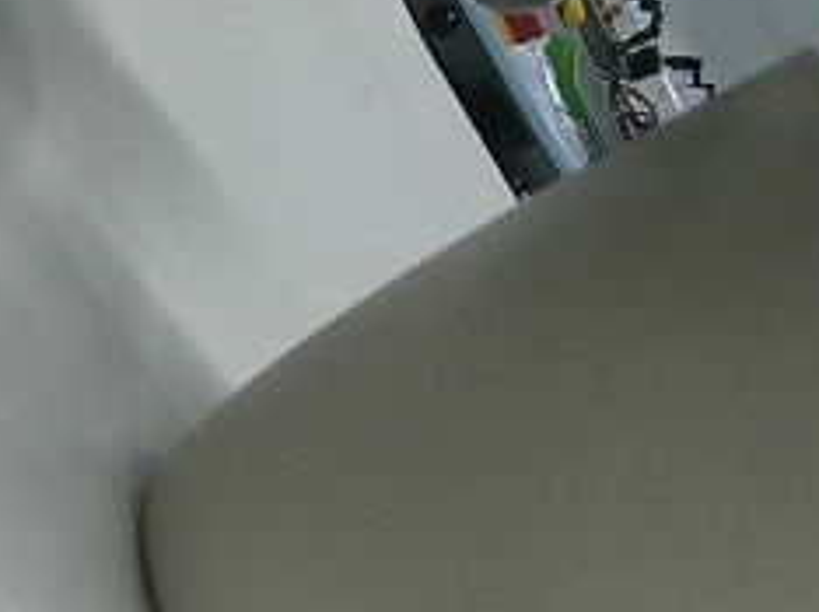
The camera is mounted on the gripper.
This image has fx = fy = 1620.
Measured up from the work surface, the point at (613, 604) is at 5.8 cm.
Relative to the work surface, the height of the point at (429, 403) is 4.8 cm.
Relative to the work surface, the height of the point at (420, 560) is 4.0 cm.
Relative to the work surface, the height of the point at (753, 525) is 7.6 cm.
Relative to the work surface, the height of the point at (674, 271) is 8.0 cm.
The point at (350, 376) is 3.9 cm above the work surface.
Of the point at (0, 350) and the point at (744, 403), the point at (0, 350) is lower.
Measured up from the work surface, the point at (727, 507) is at 7.5 cm.
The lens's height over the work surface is 9.1 cm.
